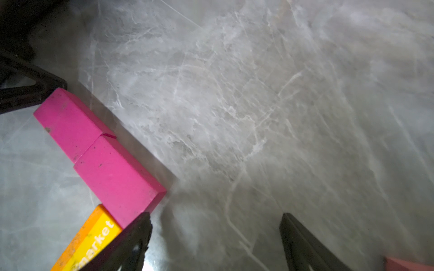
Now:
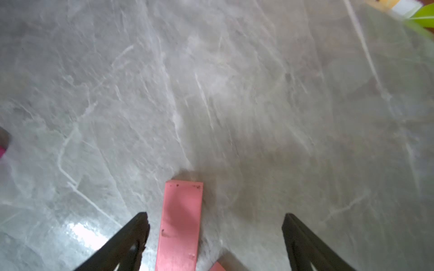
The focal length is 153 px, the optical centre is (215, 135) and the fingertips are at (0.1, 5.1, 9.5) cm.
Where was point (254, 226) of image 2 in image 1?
out of view
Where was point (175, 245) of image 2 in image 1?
out of view
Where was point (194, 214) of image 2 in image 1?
out of view
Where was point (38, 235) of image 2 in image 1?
out of view
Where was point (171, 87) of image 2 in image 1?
[358, 122]
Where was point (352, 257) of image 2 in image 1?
out of view
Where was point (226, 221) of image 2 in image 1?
out of view
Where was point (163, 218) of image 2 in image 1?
out of view
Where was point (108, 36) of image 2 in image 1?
[270, 62]
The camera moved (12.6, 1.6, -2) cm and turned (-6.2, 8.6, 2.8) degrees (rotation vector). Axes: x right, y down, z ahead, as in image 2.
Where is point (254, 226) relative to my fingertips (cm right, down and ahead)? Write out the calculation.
Match in image 1: out of view, so can't triangulate
Estimated depth ≈ 12.8 cm
Right of the camera ≈ 3.3 cm
Down from the camera ≈ 7.2 cm
From the fingertips = (right, down, depth) - fingertips = (3.3, 7.2, 12.8) - (0.1, 5.1, 9.5) = (3.2, 2.1, 3.3) cm
Would the fingertips close on that exact spot? no
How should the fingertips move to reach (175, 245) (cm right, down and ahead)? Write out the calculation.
Match in image 1: out of view, so can't triangulate
Estimated depth ≈ 10.9 cm
Right of the camera ≈ -2.8 cm
Down from the camera ≈ 7.4 cm
From the fingertips = (right, down, depth) - fingertips = (-2.8, 7.4, 10.9) - (0.1, 5.1, 9.5) = (-2.9, 2.3, 1.4) cm
Would the fingertips close on that exact spot? no
